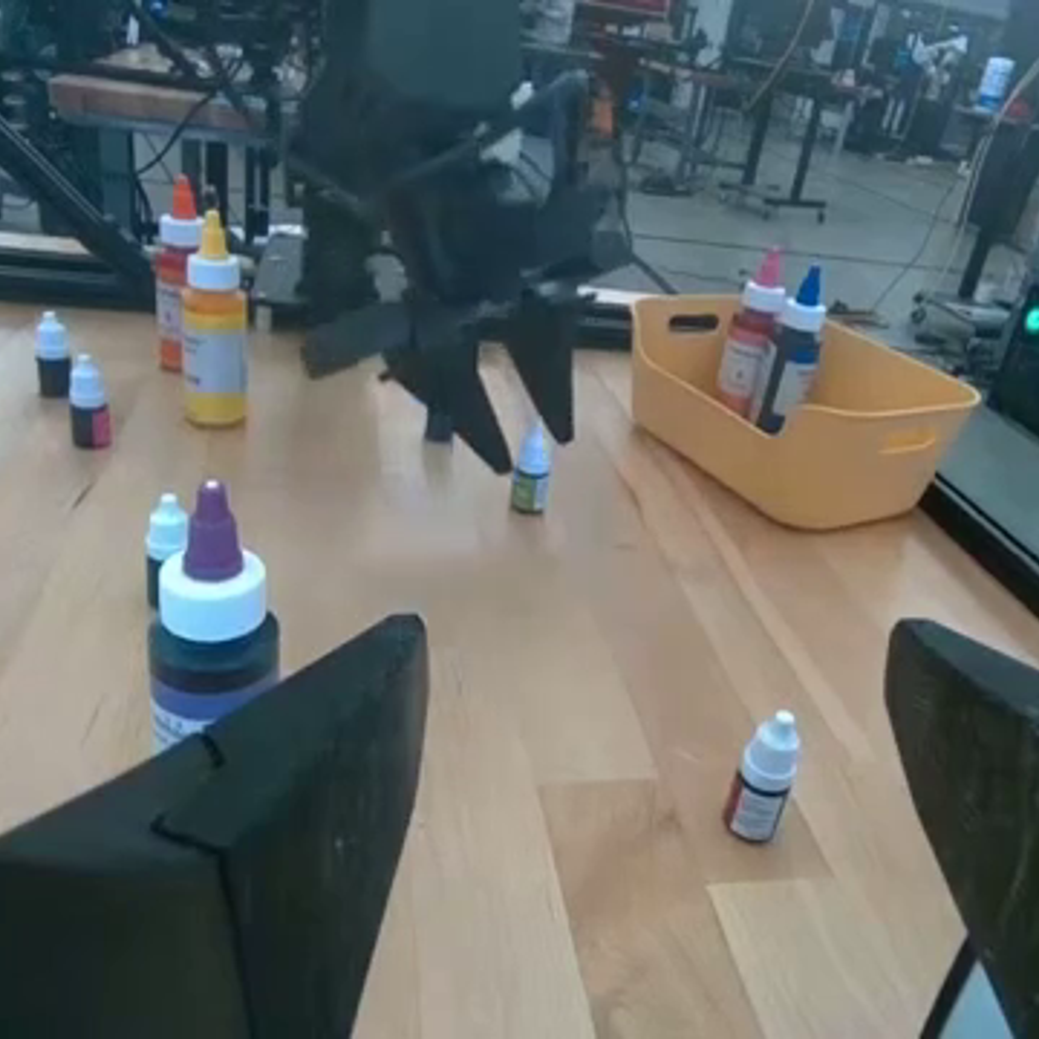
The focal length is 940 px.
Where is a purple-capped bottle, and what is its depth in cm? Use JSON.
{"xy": [215, 630], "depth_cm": 24.0}
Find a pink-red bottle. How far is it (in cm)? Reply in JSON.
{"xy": [760, 304], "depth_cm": 59.7}
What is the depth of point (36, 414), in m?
0.513
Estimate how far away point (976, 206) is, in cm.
360.3
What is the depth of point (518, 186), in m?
0.405
